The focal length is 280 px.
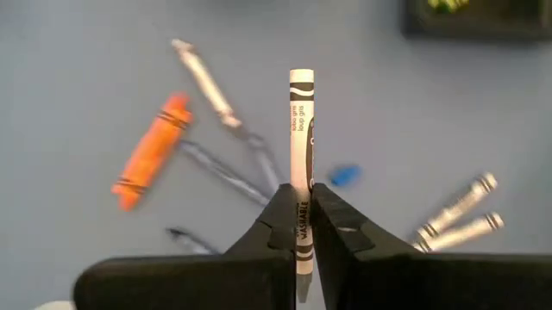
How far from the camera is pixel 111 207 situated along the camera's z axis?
221mm

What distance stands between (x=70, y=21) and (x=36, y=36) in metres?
0.029

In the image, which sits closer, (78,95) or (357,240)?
(357,240)

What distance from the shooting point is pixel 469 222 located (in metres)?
0.235

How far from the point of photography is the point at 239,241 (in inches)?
2.51

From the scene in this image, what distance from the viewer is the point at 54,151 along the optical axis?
0.719 ft

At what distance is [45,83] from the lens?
21.9cm

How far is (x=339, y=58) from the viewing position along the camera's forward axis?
230 mm

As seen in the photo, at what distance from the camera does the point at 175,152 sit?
0.733 ft

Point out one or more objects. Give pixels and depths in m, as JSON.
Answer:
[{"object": "white-grey crayon", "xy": [300, 129], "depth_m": 0.097}, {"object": "orange crayon", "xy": [152, 151], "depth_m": 0.216}]

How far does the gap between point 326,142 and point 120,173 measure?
0.166m

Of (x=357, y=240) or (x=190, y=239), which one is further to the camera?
(x=190, y=239)

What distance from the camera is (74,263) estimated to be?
220 mm

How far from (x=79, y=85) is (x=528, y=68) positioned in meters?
0.372

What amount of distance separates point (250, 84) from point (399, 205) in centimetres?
15.8

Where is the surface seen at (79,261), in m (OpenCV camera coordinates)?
(-0.155, 0.085, 0.220)

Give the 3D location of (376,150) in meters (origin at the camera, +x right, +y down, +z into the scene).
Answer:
(0.083, -0.004, 0.231)

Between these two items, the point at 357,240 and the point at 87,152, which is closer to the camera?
the point at 357,240
